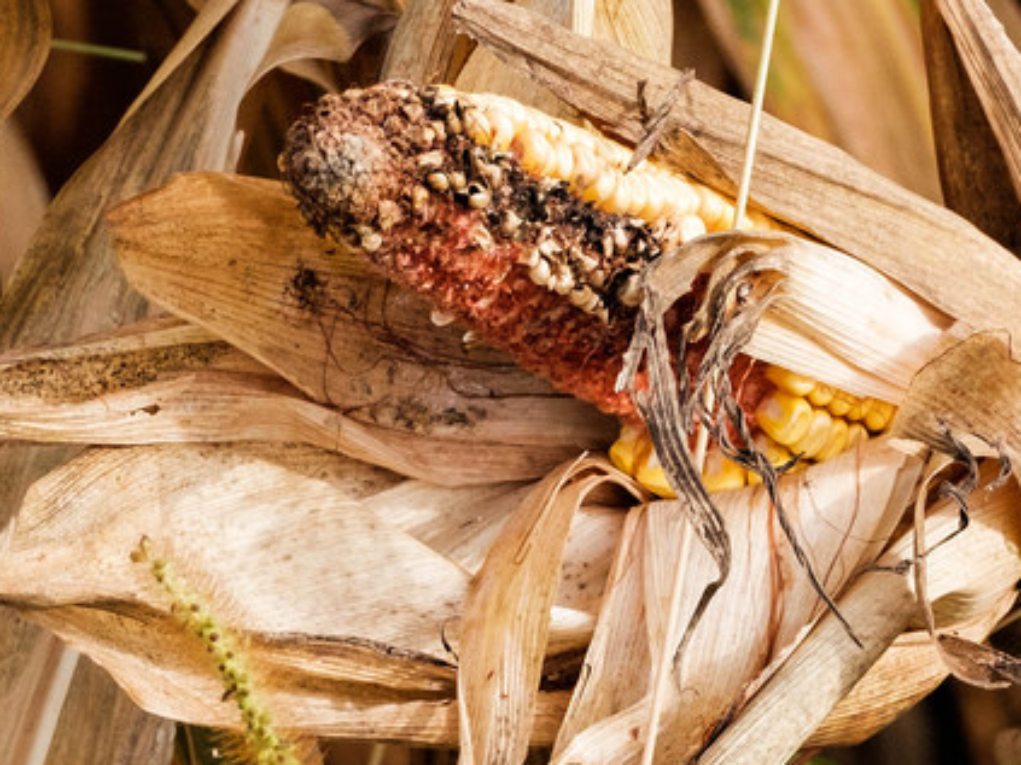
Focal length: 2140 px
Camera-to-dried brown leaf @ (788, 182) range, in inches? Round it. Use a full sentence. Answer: From the lens, the dried brown leaf @ (788, 182) is about 22 in away.
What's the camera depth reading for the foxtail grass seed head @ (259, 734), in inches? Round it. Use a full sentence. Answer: The foxtail grass seed head @ (259, 734) appears at a camera distance of 21 in.
